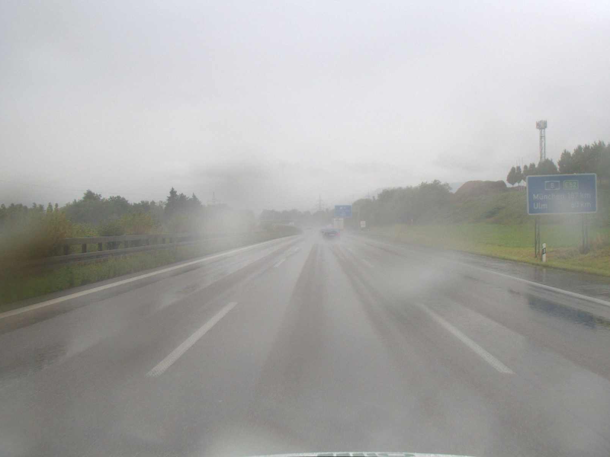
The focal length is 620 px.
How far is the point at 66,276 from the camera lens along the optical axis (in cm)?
1550

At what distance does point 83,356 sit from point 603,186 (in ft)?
96.1

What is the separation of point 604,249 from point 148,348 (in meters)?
28.0

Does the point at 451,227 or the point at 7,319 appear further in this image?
the point at 451,227

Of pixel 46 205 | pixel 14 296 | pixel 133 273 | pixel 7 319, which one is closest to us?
pixel 7 319

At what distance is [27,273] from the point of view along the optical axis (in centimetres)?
1417

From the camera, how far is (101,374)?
254 inches

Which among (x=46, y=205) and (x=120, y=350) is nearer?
(x=120, y=350)

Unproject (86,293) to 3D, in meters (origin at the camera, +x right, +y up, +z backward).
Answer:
(-4.93, -1.41, -14.16)

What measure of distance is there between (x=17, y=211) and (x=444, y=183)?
73.8ft

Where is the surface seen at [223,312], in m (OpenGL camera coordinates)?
(-1.43, -1.41, -10.93)

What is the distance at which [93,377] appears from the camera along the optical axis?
6206mm

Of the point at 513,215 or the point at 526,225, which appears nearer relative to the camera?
the point at 526,225

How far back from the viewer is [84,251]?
19.3 m

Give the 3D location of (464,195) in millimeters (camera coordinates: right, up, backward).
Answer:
(8386, 1637, -31940)

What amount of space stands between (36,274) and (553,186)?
24977 millimetres

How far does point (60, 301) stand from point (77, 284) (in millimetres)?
3148

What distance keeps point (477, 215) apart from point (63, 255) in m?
21.5

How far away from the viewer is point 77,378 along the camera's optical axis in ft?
20.8

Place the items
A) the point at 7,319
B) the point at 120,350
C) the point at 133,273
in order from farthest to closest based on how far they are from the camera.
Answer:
the point at 133,273
the point at 7,319
the point at 120,350

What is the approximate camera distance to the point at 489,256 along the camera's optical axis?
31711 mm

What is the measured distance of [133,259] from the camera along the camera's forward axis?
21187 millimetres

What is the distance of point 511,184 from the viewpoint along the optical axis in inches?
1236
